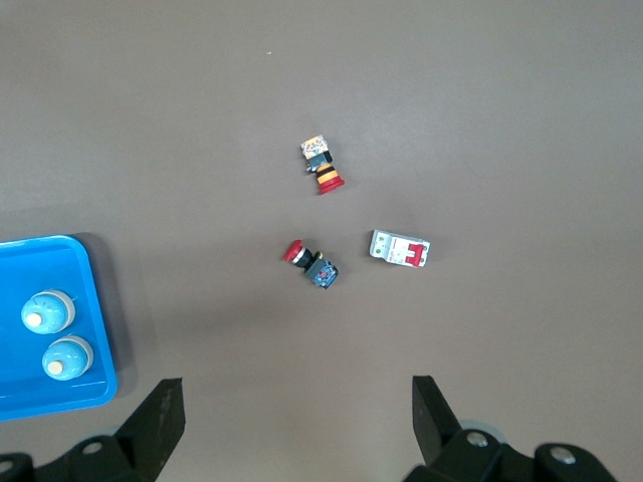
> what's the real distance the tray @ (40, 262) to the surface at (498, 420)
30.0 inches
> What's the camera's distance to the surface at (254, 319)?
23.6 inches
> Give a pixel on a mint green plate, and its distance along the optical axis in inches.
Not in frame
